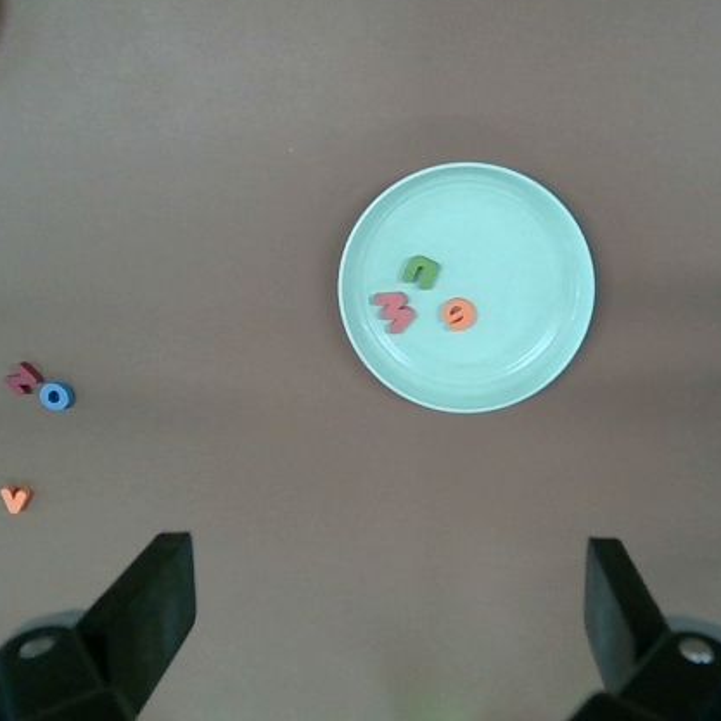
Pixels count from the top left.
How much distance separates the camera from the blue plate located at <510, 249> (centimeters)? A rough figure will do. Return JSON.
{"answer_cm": 53}
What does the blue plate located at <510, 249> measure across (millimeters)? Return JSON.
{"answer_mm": 198}
